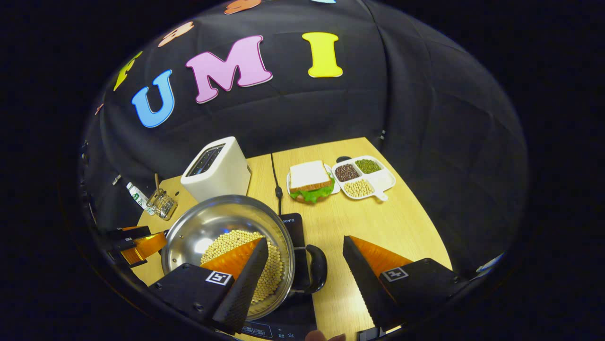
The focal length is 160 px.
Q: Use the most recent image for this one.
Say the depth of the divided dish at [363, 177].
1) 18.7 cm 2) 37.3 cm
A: 2
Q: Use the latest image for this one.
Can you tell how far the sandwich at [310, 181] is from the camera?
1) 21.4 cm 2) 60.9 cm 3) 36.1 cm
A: 3
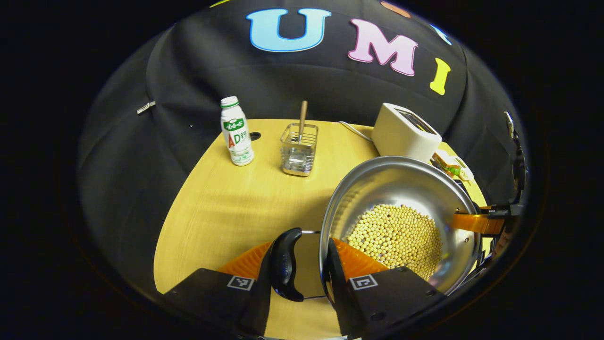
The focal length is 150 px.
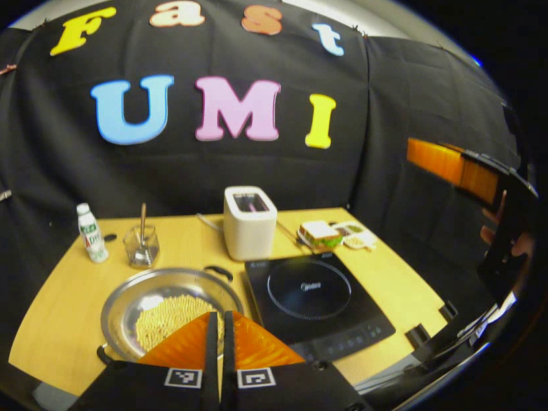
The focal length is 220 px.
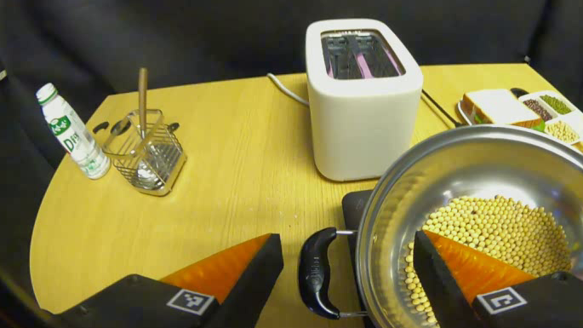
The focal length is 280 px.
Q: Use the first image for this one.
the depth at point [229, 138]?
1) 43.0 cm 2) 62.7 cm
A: 1
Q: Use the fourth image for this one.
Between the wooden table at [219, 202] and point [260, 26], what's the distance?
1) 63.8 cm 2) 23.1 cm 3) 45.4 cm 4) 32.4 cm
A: 3
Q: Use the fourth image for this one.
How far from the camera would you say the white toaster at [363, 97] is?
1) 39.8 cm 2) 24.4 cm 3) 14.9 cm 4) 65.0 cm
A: 2
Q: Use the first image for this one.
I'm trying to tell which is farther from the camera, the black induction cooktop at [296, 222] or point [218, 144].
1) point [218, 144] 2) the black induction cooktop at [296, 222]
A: 1
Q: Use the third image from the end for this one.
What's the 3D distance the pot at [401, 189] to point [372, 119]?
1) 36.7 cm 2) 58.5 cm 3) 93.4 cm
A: 2
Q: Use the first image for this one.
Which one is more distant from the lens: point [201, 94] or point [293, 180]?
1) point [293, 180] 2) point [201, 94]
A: 2
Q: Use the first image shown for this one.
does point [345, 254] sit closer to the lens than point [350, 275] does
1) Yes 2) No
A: 1
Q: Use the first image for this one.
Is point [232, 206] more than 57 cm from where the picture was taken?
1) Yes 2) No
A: 2
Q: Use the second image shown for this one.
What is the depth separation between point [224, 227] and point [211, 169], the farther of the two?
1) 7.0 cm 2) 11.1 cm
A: 2
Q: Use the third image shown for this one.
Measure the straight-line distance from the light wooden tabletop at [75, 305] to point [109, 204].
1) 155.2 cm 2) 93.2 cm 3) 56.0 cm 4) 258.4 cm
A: 3
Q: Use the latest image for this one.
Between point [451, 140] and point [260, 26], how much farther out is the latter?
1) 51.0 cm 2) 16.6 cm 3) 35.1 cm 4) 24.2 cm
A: 3
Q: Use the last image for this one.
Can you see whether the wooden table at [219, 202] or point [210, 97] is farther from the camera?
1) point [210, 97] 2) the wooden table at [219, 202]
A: 1
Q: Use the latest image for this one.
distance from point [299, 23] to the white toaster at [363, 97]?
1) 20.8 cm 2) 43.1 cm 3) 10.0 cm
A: 2
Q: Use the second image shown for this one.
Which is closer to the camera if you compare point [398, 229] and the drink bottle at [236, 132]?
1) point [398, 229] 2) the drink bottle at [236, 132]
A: 1
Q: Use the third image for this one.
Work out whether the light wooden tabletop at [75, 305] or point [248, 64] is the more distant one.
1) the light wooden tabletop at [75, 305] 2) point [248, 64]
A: 2
